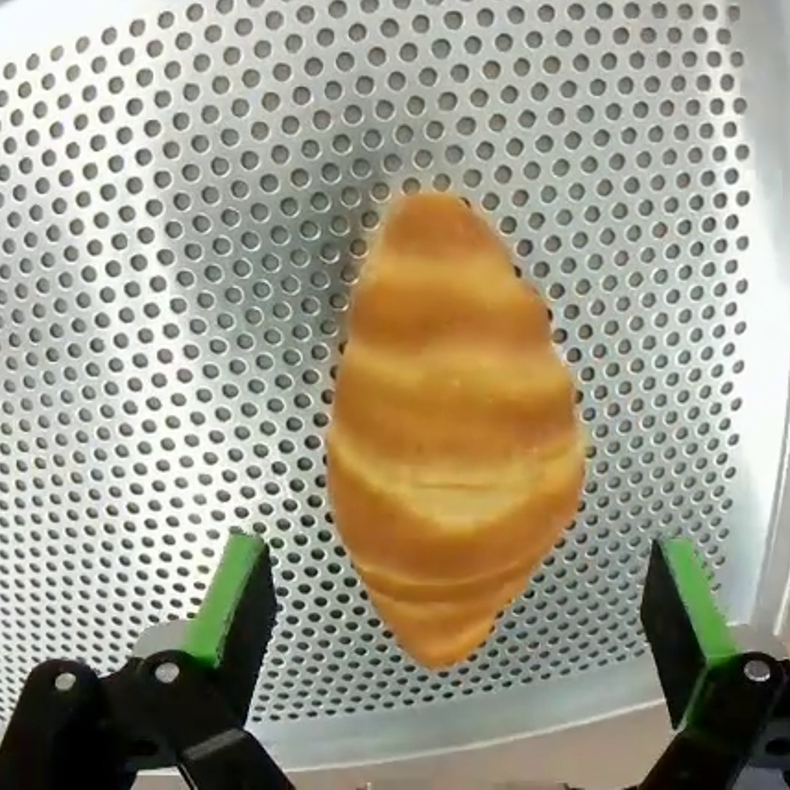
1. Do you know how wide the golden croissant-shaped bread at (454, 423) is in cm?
Looks like 6.4cm.
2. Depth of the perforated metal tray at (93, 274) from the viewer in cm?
Depth: 17.0cm.
